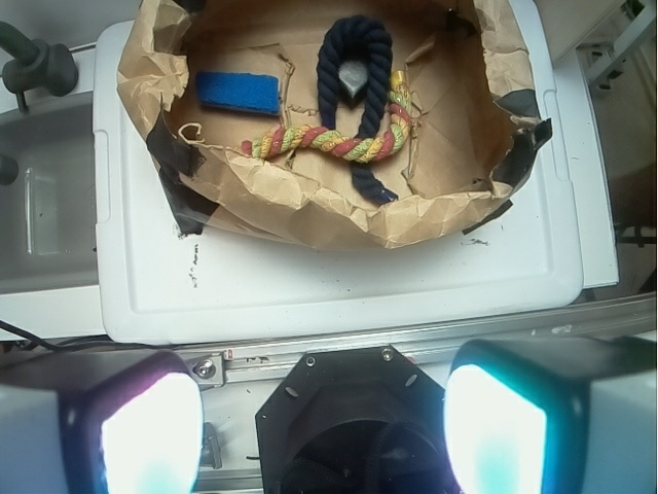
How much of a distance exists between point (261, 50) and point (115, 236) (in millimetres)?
207

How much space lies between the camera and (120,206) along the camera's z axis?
0.963 feet

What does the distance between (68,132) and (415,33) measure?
0.336m

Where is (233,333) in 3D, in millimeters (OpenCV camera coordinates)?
(-67, 69, 286)

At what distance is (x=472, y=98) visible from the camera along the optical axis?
0.283m

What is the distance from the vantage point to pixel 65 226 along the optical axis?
0.308 meters

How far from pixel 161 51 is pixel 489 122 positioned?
0.254 meters

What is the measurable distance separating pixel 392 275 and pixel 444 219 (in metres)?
0.104

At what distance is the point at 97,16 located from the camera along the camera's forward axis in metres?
0.288

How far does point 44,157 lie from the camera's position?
31.1 centimetres

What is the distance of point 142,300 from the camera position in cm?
28.9

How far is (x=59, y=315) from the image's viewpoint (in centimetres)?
30.2

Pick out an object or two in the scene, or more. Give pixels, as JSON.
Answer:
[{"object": "blue rope", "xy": [379, 77]}]

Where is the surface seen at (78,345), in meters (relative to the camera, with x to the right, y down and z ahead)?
(-0.216, 0.086, 0.300)

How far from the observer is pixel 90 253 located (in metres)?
0.305
